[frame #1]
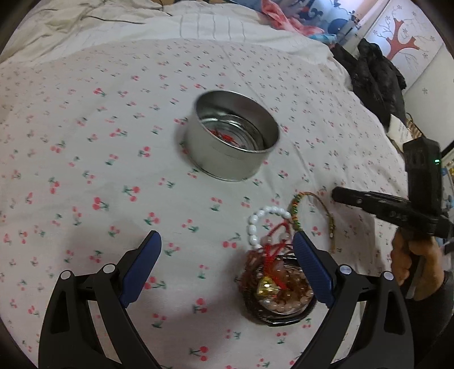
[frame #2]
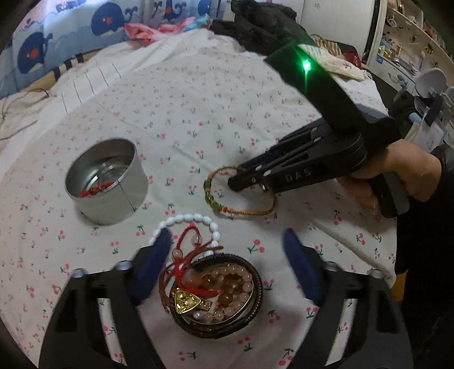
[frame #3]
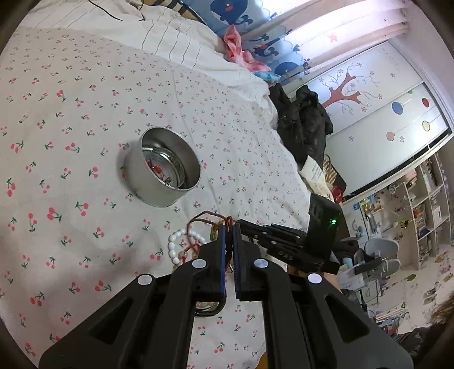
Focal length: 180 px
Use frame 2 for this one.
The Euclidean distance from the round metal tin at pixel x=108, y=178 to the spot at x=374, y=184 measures 30.4 centimeters.
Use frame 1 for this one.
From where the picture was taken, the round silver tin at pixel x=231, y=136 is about 20.8 centimeters away.
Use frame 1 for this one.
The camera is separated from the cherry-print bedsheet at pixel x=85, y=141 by 13.9 centimeters.
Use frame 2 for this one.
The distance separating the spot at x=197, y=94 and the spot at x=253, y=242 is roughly 29.5 centimeters.
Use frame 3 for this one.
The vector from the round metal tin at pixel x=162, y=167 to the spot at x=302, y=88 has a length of 113.6 centimeters.
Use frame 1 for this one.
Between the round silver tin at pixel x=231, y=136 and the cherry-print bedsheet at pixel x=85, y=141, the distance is 17.3 centimeters.
